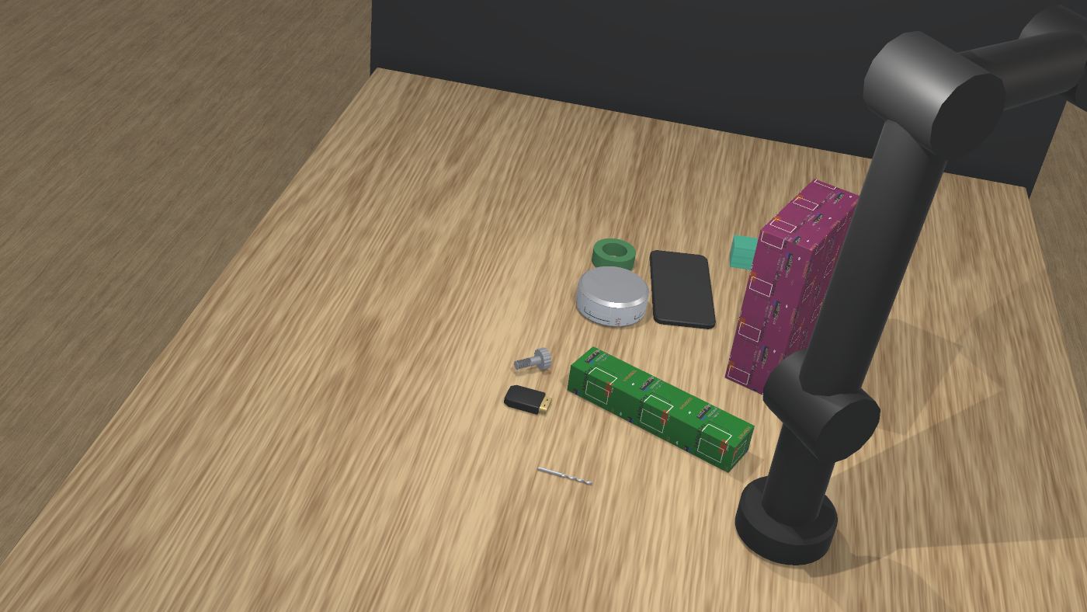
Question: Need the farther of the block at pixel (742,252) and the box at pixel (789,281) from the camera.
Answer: the block

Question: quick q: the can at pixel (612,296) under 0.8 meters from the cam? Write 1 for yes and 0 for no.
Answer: 0

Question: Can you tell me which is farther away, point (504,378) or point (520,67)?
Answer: point (520,67)

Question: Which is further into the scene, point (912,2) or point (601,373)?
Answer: point (912,2)

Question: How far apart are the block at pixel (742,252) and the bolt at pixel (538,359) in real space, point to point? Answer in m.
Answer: 0.36 meters

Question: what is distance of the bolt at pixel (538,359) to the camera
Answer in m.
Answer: 1.39 meters

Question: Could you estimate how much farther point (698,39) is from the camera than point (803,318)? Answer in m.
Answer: 0.48 meters

